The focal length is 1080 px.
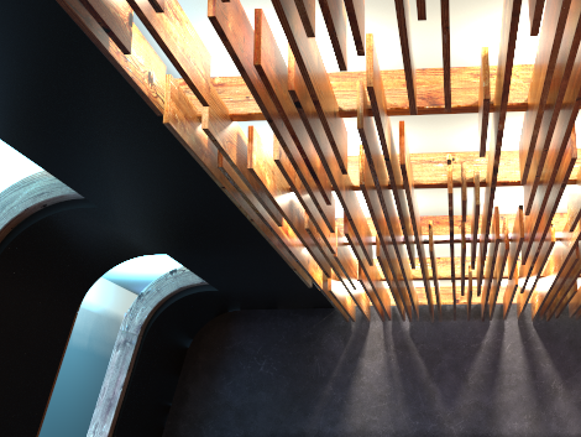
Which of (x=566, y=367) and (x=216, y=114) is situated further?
(x=566, y=367)

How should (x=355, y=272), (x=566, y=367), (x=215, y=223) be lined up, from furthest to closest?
(x=566, y=367), (x=355, y=272), (x=215, y=223)

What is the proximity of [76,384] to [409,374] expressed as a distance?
344 centimetres

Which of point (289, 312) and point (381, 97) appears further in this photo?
point (289, 312)

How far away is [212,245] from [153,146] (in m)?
2.47

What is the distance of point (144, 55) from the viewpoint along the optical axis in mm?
3946

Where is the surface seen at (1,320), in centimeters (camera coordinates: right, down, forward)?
(-175, 61, 668)

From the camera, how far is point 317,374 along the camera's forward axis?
1079 centimetres

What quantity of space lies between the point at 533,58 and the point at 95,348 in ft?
25.3

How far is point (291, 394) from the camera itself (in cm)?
1079

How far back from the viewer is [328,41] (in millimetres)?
5157

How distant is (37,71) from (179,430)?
287 inches

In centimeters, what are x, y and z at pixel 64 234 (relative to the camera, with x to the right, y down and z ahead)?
(-140, 9, 678)

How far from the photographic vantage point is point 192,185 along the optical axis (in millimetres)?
5786

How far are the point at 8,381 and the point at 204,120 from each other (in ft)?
10.9

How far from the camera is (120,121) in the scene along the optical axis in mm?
4691

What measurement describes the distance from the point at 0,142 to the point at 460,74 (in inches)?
136

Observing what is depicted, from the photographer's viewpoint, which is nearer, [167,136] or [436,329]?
[167,136]

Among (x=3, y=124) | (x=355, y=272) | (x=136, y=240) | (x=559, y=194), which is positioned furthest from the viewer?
(x=355, y=272)

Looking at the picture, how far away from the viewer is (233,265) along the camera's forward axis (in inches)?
325

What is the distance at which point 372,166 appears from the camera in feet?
16.2

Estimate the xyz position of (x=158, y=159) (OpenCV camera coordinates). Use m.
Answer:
(-0.64, -0.29, 5.28)

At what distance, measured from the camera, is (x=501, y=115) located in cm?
415
